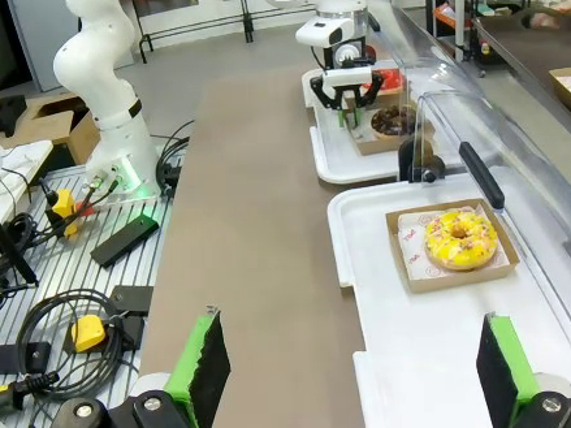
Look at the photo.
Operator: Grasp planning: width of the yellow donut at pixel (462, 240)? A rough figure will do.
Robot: 9 cm.
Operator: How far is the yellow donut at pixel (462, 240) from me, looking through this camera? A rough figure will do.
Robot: 58 cm.
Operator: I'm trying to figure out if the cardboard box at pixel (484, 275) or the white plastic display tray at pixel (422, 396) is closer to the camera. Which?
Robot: The white plastic display tray.
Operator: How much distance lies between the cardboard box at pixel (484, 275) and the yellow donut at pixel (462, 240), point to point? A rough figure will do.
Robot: 5 cm.
